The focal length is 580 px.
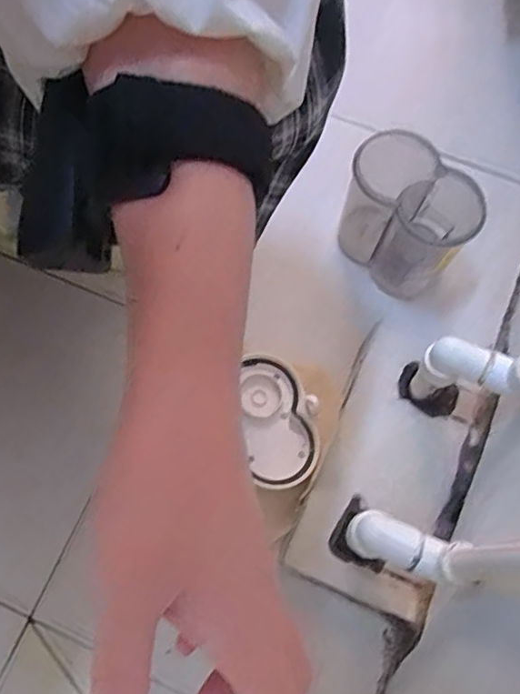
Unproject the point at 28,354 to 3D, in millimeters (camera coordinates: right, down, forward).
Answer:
(-221, 8, 541)

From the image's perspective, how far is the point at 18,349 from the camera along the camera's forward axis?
54.4 cm

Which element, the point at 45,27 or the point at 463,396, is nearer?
the point at 45,27

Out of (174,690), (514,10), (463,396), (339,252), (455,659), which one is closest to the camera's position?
(455,659)

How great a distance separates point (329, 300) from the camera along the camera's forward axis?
60.3 centimetres

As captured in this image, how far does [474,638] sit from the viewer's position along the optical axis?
0.366 meters

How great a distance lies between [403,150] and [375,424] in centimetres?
24.6

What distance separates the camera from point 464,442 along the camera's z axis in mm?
520

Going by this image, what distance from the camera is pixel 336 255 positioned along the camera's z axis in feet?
2.074

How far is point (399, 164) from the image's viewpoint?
547 mm

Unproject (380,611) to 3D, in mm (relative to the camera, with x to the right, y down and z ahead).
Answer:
(103, 227, 484)

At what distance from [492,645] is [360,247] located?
1.219ft

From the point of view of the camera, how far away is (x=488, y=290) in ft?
2.096

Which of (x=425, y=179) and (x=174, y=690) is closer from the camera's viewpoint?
(x=174, y=690)

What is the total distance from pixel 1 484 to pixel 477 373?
0.424 m

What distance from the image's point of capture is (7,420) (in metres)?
0.530

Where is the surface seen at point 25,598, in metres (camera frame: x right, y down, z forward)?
(-0.212, 0.227, 0.495)

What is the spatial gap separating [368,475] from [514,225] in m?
0.347

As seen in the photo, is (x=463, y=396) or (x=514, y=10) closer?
(x=463, y=396)

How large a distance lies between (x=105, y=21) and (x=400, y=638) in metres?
0.504

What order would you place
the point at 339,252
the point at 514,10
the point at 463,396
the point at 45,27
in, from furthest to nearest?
the point at 514,10, the point at 339,252, the point at 463,396, the point at 45,27

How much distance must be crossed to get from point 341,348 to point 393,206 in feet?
0.453

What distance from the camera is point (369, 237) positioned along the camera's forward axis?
1.858 feet
